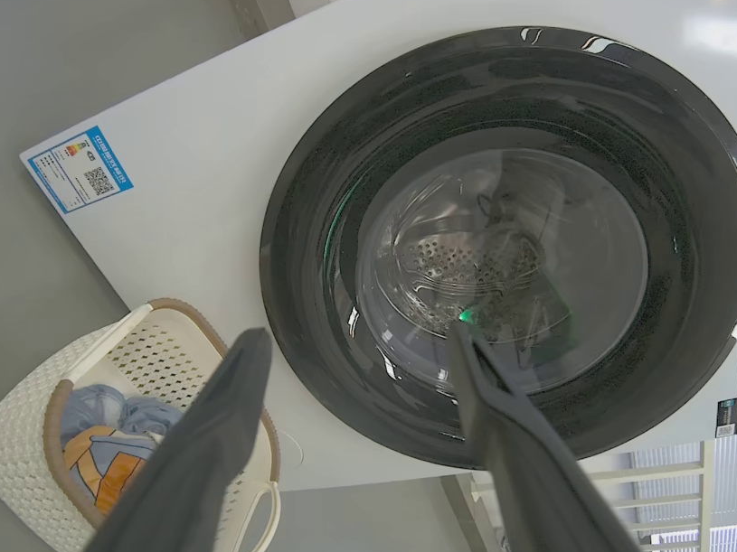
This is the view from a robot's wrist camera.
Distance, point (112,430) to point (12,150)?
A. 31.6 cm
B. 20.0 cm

A

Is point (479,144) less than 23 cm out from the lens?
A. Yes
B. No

B

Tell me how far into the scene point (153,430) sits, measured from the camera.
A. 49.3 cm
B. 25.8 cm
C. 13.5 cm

A

